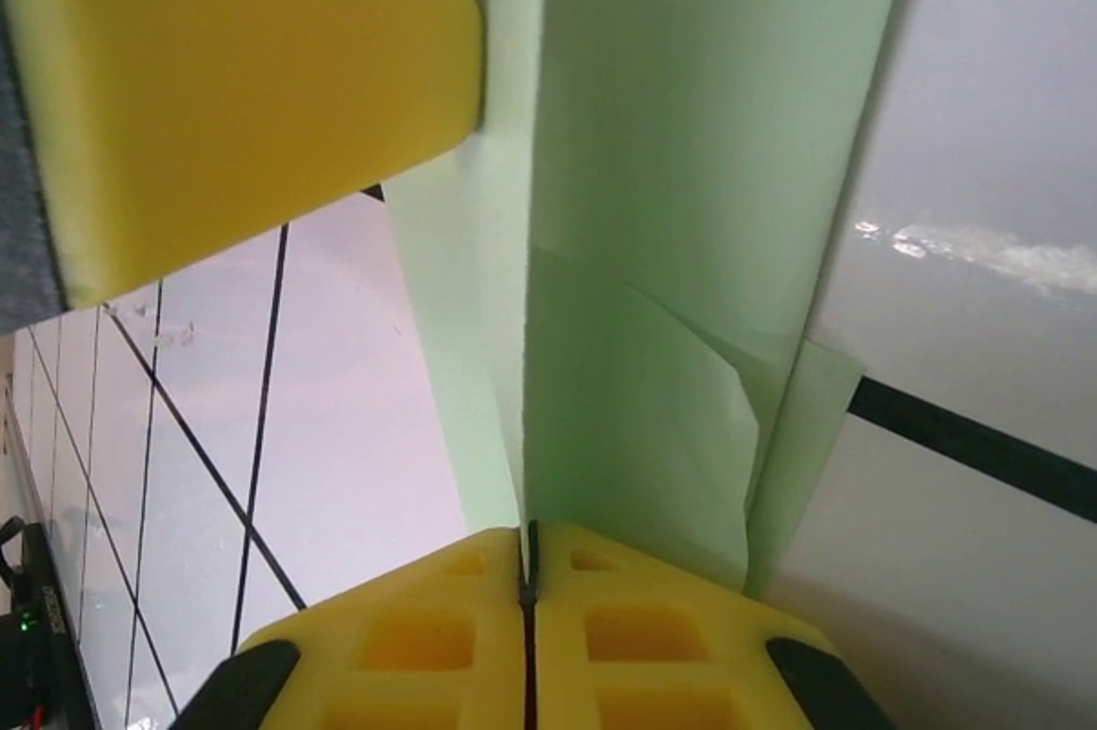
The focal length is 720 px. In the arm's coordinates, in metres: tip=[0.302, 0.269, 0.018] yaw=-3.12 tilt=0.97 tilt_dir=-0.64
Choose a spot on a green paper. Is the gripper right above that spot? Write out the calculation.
Green paper: pixel (643, 425)
Going straight down, the gripper lands at: (577, 553)
Error right in the image ≈ 0.013 m
Error up in the image ≈ 0.019 m
Image right, in the arm's axes = (cos(yaw), sin(yaw)) = (cos(-3.12), sin(-3.12)) = (-1.000, -0.022)
Image up, in the arm's axes = (-sin(yaw), cos(yaw)) = (0.022, -1.000)
Move = error right × image right + error up × image up = 0.013 × (-1.000, -0.022) + 0.019 × (0.022, -1.000) = (-0.013, -0.019) m
Target = tip + move = (0.302, 0.269) + (-0.013, -0.019) = (0.289, 0.250) m
Length of the move = √((-0.013)² + (-0.019)²) = 0.023 m
Lined up (within 0.02 m)? 0.023 ≥ 0.02, so no
